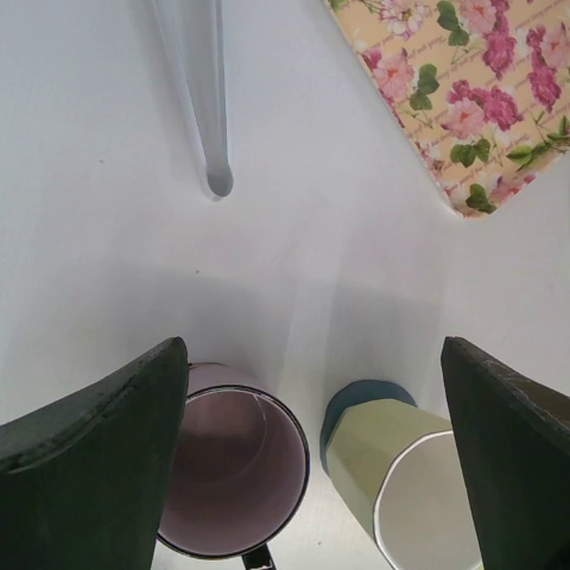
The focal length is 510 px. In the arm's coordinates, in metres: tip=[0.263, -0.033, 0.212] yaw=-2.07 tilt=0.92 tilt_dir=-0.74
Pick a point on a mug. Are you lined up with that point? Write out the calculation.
Mug: pixel (242, 460)
Going straight down, the gripper lands at: (228, 314)
Gap right in the picture ≈ 0.007 m
Gap up in the picture ≈ -0.095 m
Picture right, in the arm's axes = (cos(yaw), sin(yaw)) = (cos(-2.07), sin(-2.07)) = (-0.479, -0.878)
Picture up, in the arm's axes = (-sin(yaw), cos(yaw)) = (0.878, -0.479)
Move = gap right × picture right + gap up × picture up = 0.007 × (-0.479, -0.878) + (-0.095) × (0.878, -0.479) = (-0.087, 0.039) m
New position = tip + move = (0.263, -0.033) + (-0.087, 0.039) = (0.176, 0.006) m
Distance to move = √((-0.087)² + 0.039²) = 0.095 m
Lined up (within 0.02 m)? 0.095 ≥ 0.02, so no
